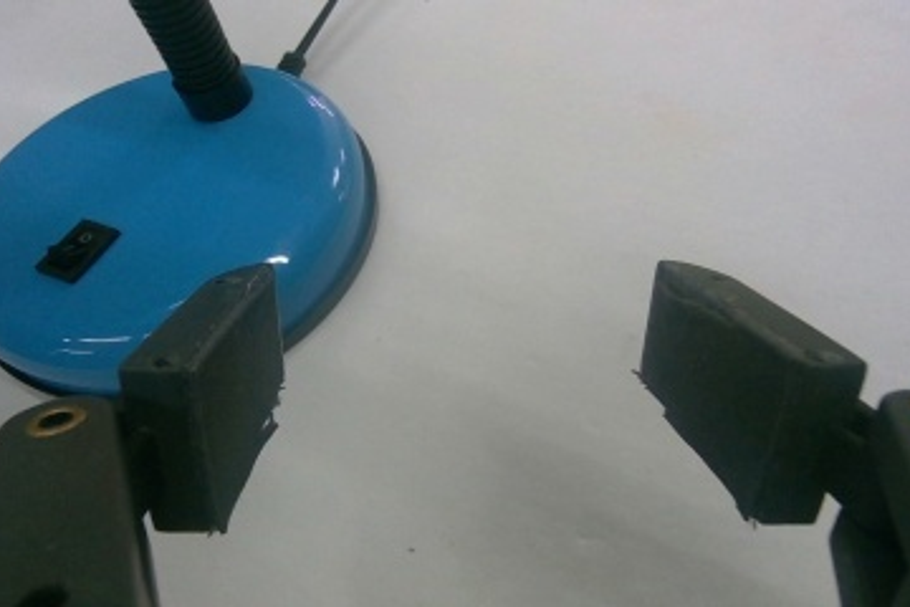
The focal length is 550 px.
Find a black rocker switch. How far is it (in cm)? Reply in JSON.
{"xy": [77, 249], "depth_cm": 16.3}
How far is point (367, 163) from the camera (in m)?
0.20
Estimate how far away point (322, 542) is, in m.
0.14
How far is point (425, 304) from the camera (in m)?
0.17
